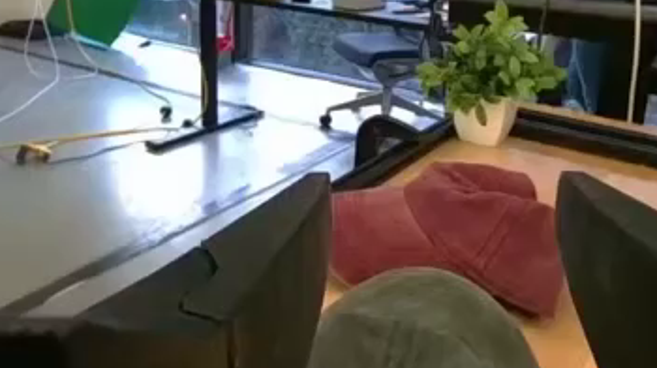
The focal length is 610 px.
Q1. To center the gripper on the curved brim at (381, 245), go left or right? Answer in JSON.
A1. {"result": "left"}

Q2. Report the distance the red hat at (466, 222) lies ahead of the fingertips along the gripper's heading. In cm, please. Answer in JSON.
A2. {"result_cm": 30.3}

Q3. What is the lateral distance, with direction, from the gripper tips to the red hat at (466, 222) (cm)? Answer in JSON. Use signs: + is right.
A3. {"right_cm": 4.3}

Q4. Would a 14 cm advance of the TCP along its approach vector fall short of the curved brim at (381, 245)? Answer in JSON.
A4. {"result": true}

